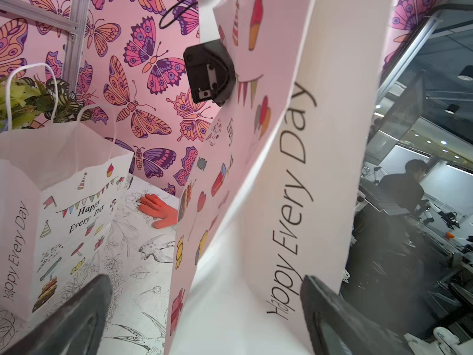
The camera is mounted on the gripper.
Input: Going 0.12 m along the direction the fingers point: short of the bag near (37, 185) still? (yes/no)
Output: Yes.
Input: Gripper needs to go left or right to reach the bag near (37, 185)?
Output: Left.
